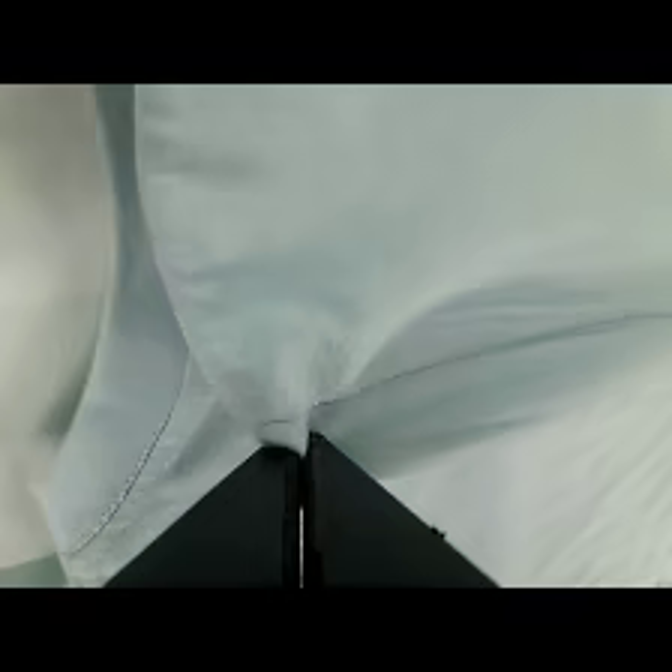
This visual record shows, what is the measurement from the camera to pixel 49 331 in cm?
18.2

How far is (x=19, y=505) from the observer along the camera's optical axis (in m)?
0.200

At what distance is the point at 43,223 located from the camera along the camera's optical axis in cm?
17.0

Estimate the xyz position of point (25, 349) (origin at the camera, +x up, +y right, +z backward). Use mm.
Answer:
(0, -72, -181)

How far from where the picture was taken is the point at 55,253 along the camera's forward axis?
17.4 cm

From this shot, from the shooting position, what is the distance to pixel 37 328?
180mm

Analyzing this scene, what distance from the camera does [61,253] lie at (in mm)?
174

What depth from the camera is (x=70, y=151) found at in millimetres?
165

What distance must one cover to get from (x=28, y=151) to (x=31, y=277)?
3.0cm

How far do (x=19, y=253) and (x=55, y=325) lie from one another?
21mm

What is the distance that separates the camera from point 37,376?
0.186 metres

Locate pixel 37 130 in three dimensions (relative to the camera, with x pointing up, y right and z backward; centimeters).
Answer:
(4.9, -6.2, -16.1)

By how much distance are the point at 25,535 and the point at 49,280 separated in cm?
7.8

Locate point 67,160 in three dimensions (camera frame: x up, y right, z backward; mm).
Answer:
(43, -56, -166)

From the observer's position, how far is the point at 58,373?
188mm
